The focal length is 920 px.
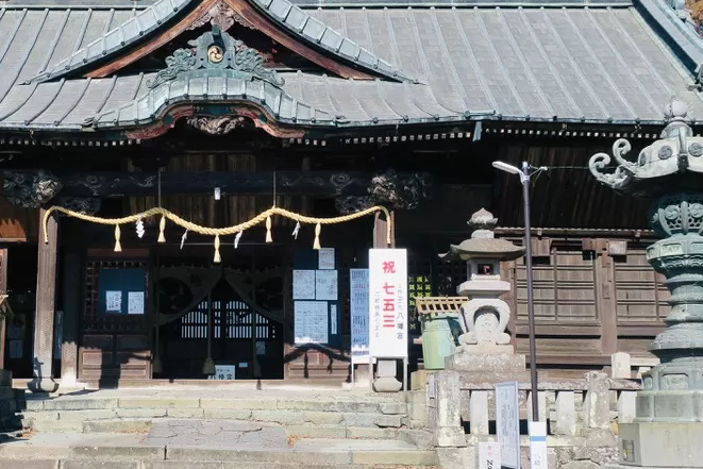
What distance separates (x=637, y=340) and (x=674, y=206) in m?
8.28

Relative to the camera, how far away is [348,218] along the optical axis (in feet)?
53.0

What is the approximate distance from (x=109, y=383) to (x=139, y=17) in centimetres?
685

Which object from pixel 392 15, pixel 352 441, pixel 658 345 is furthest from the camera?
pixel 392 15

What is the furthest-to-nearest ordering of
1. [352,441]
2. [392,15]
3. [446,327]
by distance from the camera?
[392,15] → [446,327] → [352,441]

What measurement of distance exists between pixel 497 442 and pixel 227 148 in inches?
353

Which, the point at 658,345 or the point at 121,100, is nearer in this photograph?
the point at 658,345

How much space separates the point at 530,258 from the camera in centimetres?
1613

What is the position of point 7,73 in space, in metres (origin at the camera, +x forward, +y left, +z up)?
(17.94, 6.92, 3.26)

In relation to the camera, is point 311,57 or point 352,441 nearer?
point 352,441

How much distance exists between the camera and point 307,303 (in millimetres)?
17732

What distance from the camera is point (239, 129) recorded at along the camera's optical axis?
15.9 m

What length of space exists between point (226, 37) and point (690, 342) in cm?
945

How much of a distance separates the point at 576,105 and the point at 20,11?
41.4 feet

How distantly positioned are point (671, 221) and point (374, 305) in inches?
247

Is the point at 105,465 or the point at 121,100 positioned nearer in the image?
the point at 105,465

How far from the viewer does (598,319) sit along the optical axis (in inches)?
688

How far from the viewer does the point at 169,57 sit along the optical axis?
51.4 ft

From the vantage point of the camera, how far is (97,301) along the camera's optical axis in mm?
17310

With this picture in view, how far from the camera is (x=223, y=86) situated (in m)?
15.0

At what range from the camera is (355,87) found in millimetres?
17344

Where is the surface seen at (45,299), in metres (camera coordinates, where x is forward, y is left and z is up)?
(15.31, 5.25, -1.11)

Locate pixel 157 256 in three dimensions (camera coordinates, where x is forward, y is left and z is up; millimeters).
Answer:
(18131, 3863, -445)
